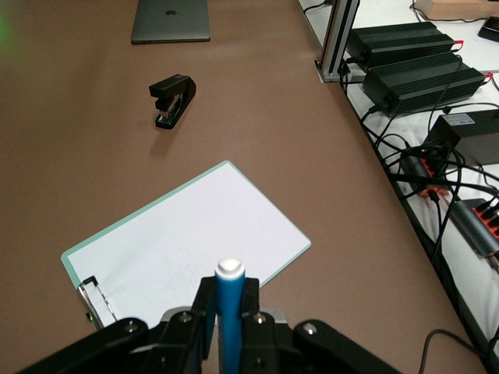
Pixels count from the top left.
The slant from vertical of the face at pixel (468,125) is 88°.
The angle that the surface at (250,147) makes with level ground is 0°.
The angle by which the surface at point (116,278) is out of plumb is 89°.
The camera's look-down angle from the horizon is 53°.
